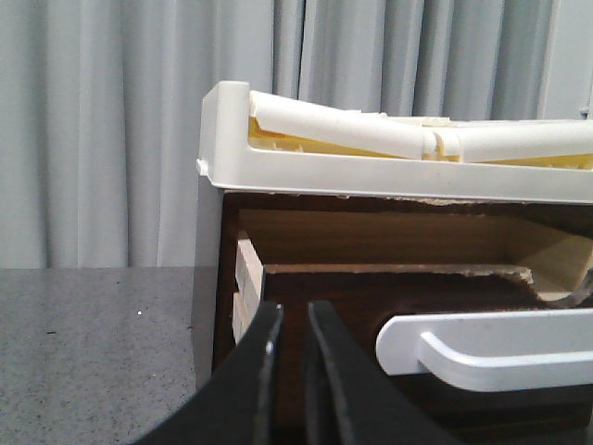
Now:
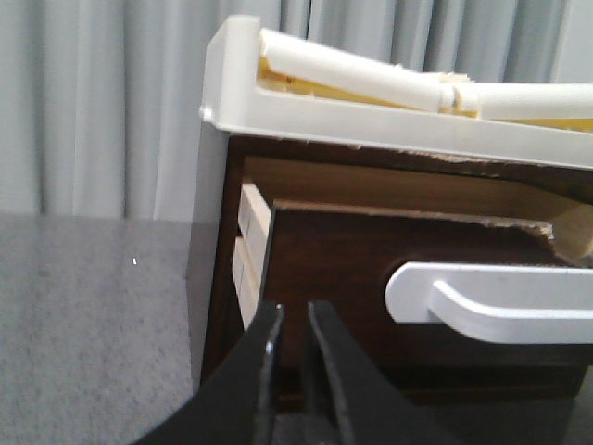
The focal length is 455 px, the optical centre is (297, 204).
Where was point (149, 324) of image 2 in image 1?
[155, 377]
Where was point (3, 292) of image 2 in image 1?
[11, 352]
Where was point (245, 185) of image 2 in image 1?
[240, 241]
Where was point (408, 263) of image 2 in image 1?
[395, 317]
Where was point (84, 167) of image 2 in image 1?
[88, 220]
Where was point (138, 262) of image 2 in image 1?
[143, 313]
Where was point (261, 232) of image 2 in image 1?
[255, 292]
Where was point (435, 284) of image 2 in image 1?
[422, 335]
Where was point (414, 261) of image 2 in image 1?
[401, 315]
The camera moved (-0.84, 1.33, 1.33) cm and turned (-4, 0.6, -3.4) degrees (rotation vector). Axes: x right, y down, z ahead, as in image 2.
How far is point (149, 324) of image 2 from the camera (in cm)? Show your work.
Same point in image 1: (155, 377)
Lens distortion: small
Without the rotation = (155, 377) rotated by (4, -0.6, 3.4) degrees = (144, 333)
Shift in y = 333 - 324 = 9 px, too small to triangulate
Depth by eye ~ 46.7 cm
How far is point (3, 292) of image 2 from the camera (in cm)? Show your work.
Same point in image 1: (11, 352)
Lens distortion: small
Without the rotation = (11, 352) rotated by (4, -0.6, 3.4) degrees = (2, 301)
Shift in y = 301 - 292 = 9 px, too small to triangulate
Depth by eye ~ 49.3 cm
